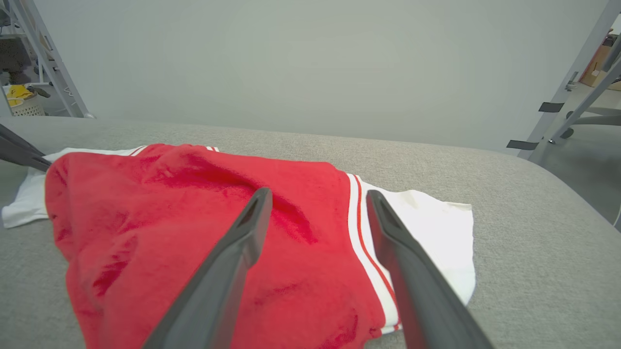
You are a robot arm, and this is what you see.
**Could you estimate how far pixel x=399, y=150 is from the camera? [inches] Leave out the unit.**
13

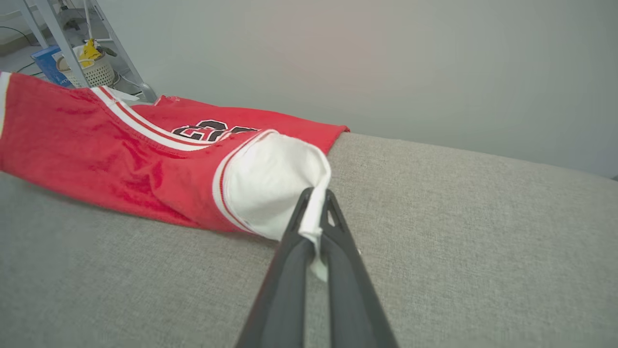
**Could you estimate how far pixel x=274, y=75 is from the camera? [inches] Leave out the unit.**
20

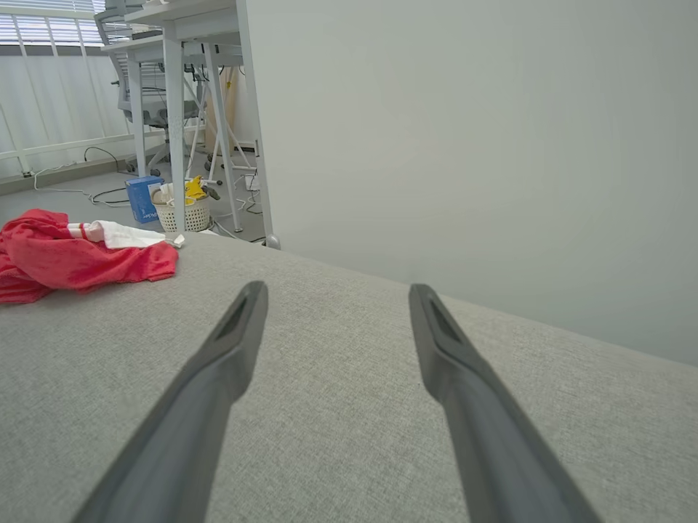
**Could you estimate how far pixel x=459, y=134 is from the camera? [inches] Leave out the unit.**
20

